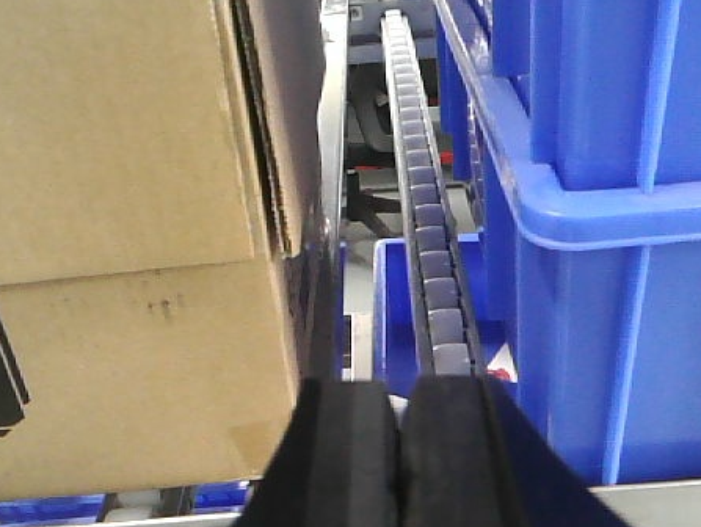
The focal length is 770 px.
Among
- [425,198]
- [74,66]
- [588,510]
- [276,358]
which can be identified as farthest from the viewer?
[425,198]

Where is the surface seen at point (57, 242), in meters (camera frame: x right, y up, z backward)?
(-0.104, 0.008, -0.284)

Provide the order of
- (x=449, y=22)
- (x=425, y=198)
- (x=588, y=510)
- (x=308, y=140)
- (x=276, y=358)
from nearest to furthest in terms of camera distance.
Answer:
(x=588, y=510)
(x=276, y=358)
(x=308, y=140)
(x=449, y=22)
(x=425, y=198)

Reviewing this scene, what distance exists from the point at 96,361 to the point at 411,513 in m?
0.260

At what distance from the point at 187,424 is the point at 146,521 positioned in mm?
67

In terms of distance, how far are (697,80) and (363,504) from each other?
0.764 feet

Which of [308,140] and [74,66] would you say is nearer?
[74,66]

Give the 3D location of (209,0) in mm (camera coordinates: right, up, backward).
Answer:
(-44, 82, -241)

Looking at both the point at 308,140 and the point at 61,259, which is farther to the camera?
the point at 308,140

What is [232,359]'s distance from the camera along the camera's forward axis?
12.73 inches

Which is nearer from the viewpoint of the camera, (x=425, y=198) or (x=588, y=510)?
(x=588, y=510)

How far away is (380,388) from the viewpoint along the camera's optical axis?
109 millimetres

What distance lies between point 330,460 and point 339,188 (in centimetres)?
50.2

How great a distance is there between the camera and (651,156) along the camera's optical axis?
27.6 cm

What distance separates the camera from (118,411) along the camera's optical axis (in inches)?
13.28

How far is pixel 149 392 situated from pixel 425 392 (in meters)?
0.246

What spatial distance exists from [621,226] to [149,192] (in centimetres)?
16.8

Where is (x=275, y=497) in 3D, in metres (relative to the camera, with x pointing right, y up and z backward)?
(-0.008, -0.026, -0.089)

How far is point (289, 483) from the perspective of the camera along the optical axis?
0.091m

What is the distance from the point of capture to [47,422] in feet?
1.116

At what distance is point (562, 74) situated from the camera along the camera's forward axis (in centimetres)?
27.7

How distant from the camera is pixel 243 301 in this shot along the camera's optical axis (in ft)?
1.008

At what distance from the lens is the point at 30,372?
0.324 m
